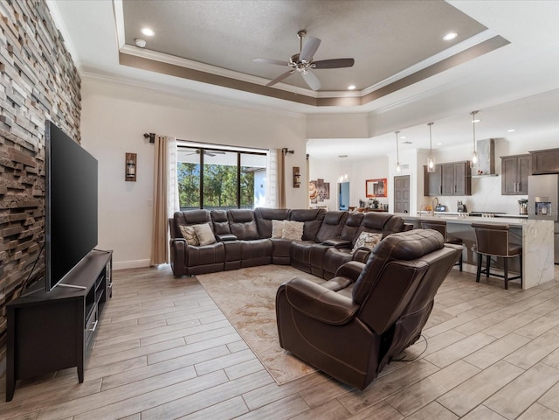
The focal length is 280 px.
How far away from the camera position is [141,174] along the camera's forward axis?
4.87m

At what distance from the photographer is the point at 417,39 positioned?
3732mm

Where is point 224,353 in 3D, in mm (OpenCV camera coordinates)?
(-446, 1148, 2219)

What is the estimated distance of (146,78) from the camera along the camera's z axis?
181 inches

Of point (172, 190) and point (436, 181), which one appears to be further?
point (436, 181)

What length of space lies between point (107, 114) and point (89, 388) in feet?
13.9

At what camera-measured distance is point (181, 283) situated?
13.1ft

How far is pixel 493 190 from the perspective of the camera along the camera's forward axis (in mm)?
7273

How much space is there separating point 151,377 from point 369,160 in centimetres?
1008

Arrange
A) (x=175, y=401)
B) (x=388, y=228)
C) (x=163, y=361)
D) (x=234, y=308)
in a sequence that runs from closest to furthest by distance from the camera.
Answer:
(x=175, y=401) < (x=163, y=361) < (x=234, y=308) < (x=388, y=228)

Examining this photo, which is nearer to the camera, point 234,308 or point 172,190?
point 234,308

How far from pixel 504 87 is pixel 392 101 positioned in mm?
1828

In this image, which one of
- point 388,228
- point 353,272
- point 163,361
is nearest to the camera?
point 163,361

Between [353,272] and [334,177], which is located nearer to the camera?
[353,272]

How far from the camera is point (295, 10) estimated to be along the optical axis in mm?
3145

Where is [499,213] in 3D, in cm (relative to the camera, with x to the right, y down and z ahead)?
(563, 8, 708)

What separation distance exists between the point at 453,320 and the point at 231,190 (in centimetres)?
460

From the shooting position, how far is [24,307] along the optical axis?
1.68 meters

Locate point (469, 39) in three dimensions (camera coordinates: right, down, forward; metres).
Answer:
(2.54, -2.27, 3.69)

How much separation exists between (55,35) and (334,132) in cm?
514

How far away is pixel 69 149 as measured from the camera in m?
2.09

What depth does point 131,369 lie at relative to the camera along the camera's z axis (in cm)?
200

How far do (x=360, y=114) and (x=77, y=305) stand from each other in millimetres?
6284
